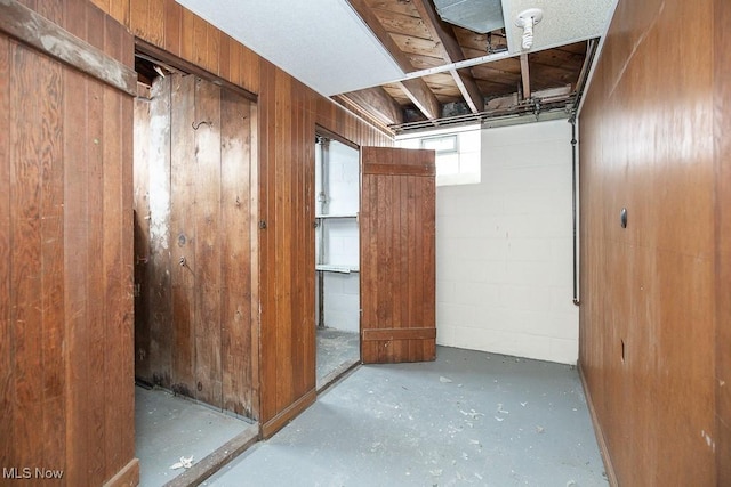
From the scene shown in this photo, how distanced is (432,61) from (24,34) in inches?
94.5

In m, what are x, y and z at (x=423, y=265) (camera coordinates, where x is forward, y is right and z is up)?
(3.25, 0.54, -0.20)

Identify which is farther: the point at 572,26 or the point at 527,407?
the point at 527,407

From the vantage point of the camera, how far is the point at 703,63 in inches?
31.7

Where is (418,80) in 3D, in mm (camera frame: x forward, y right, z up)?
(3070, 473, 1455)

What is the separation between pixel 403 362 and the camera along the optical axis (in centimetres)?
325

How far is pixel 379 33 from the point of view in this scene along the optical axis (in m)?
1.90

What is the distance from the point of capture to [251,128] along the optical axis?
2049 millimetres

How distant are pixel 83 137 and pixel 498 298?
11.0 ft

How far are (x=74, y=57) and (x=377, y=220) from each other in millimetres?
2344

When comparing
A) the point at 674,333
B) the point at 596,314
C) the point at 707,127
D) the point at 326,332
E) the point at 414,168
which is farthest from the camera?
the point at 326,332

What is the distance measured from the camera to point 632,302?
1.34 metres

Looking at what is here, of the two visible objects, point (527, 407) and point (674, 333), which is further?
point (527, 407)

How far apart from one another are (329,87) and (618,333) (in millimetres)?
2288

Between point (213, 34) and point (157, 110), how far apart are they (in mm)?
1063

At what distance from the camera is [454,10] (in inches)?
70.0

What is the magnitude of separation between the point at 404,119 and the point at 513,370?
278 centimetres

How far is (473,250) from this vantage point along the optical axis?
3.56 metres

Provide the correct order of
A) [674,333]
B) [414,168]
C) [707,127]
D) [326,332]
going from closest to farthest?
[707,127]
[674,333]
[414,168]
[326,332]

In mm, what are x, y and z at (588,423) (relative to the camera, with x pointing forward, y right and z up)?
(2184, 1415, -1143)

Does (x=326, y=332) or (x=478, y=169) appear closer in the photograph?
(x=478, y=169)

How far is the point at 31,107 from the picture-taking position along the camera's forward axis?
107 centimetres

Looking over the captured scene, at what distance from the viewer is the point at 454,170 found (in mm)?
3668
